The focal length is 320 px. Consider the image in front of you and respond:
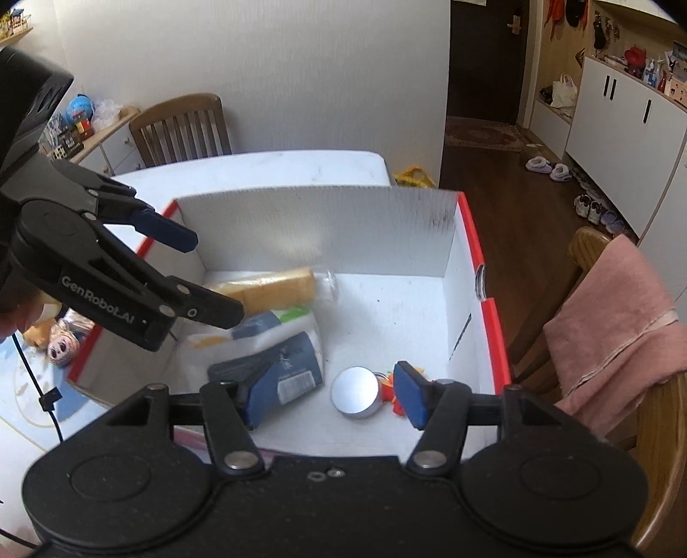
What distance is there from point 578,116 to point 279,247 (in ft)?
7.692

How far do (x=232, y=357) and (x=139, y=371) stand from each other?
0.099 meters

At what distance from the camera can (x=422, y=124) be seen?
3.629ft

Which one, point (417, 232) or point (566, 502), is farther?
point (417, 232)

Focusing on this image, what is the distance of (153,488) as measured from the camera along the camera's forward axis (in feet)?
0.137

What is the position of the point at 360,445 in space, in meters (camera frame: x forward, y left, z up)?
(0.227, -0.018, -0.117)

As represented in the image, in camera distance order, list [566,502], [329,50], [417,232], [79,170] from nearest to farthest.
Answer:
[566,502]
[79,170]
[417,232]
[329,50]

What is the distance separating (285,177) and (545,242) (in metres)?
1.473

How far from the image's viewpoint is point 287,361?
0.805 ft

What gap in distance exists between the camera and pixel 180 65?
89.3 centimetres

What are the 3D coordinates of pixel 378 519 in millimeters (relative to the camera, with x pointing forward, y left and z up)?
(41, -7, -36)

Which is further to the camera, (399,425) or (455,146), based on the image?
(455,146)

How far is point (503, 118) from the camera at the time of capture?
7.577 feet

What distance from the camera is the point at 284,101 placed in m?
1.053

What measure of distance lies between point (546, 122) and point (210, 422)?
2.868 metres

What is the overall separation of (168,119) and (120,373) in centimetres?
124.2

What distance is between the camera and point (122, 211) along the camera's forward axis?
17.4 centimetres

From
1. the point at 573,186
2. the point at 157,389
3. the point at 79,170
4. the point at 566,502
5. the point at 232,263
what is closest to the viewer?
the point at 566,502

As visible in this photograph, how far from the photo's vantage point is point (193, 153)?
3.787 ft

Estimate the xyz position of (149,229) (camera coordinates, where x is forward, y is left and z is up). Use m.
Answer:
(0.201, 0.137, 0.046)

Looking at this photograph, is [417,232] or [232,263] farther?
[232,263]

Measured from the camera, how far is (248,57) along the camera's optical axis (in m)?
0.905
